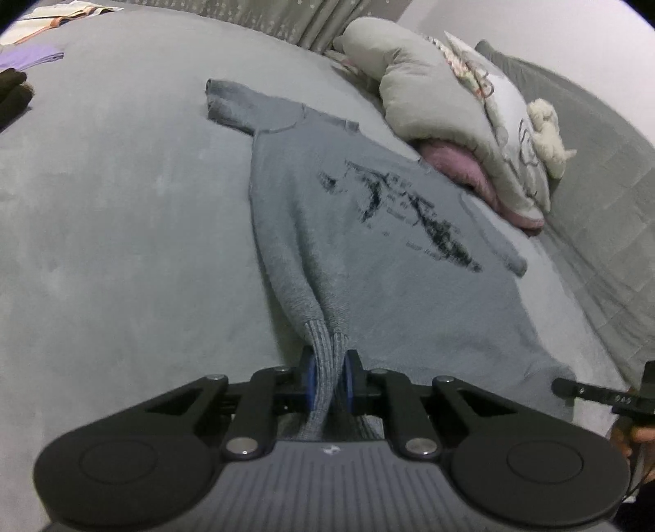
Check whether the distance from the camera to the surface at (x=394, y=35) exceeds 50 inches.
no
Need to know if the piled pillows at (x=450, y=111) is further from the camera than the bed at (x=123, y=246).
yes
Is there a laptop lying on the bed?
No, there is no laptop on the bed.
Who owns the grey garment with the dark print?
I can't tell from the photo who owns it.
How far into the scene is the surface at (x=111, y=175), counting from the camera (inches)? Digits only.
7.3
From this vantage point, how far off is the surface at (x=540, y=73) (inches)? Digits only.
35.6
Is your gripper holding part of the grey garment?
Yes, by its edge.
